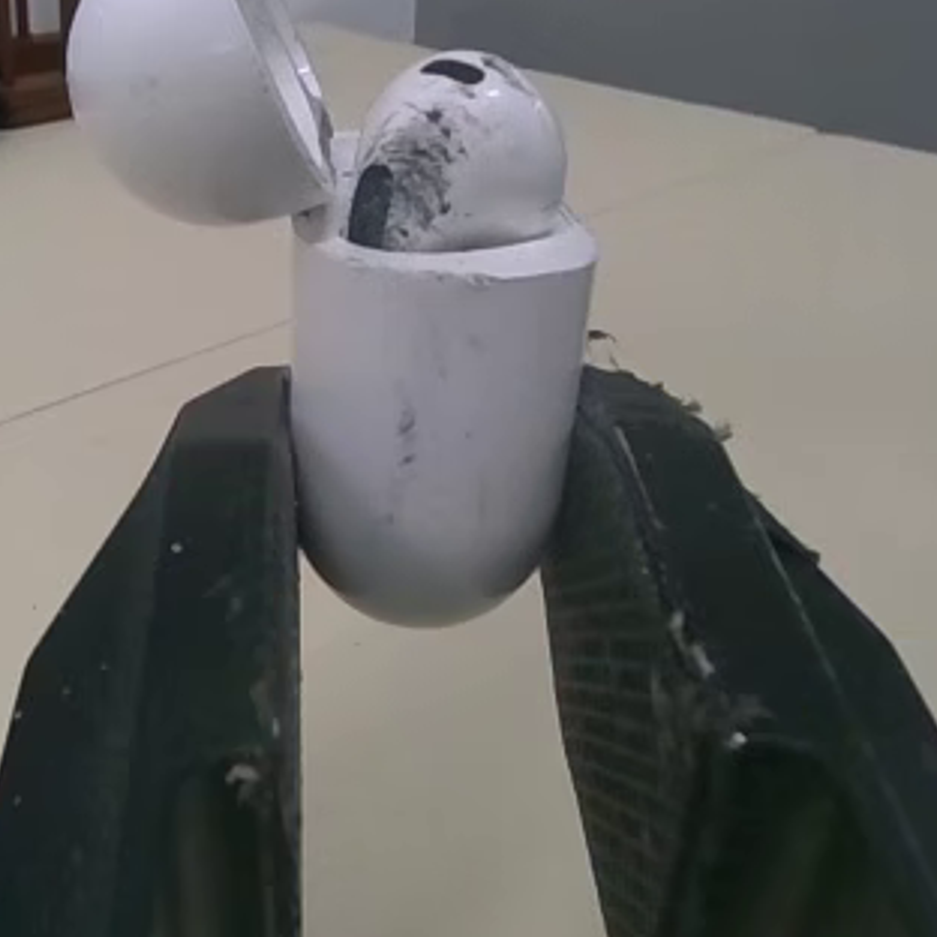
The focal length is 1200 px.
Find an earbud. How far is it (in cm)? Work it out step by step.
Position in the image: (463, 157)
Edges: (358, 151), (563, 151)
Apparent size = 563 - 358 = 205 px
Actual size ≈ 1.3 cm
Distance = focal length × actual size / apparent size = 1200 × 1.3 / 205 = 7.6 cm
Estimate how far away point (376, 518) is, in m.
0.080
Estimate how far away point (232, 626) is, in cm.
6.4
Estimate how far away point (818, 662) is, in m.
0.063
